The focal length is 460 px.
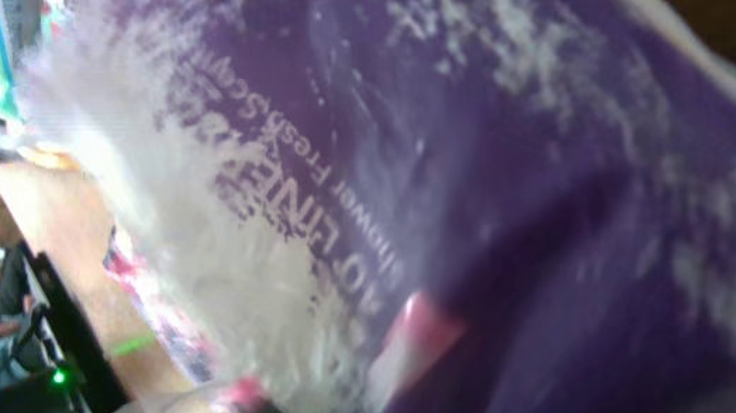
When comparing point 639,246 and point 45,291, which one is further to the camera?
point 45,291

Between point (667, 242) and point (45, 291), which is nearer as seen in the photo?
point (667, 242)

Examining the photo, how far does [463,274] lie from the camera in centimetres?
7.0

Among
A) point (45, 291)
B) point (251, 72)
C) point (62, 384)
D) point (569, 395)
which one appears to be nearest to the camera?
point (569, 395)

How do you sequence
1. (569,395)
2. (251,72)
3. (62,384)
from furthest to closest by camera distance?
1. (62,384)
2. (251,72)
3. (569,395)

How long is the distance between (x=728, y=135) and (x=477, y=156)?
1.51 inches

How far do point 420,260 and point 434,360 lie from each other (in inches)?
0.59

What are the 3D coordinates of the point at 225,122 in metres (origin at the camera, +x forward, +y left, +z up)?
(0.085, 0.026, 0.015)

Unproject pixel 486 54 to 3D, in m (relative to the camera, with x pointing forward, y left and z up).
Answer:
(0.079, -0.021, 0.027)

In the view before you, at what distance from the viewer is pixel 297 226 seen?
0.08 m

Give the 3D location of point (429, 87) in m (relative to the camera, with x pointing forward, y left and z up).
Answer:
(0.080, -0.011, 0.021)

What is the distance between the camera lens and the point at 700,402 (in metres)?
0.07

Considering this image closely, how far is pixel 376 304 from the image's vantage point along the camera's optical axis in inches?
2.81

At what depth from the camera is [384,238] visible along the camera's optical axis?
0.07 m

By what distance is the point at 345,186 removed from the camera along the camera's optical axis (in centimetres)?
7.8

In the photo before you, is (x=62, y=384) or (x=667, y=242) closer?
(x=667, y=242)

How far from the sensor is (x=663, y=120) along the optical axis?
2.79 inches

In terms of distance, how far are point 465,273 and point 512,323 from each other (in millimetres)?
11

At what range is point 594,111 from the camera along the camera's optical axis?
2.91 inches

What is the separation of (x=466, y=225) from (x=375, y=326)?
0.070ft

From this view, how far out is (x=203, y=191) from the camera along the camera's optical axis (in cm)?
8.4

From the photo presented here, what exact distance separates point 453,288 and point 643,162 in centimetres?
3.7
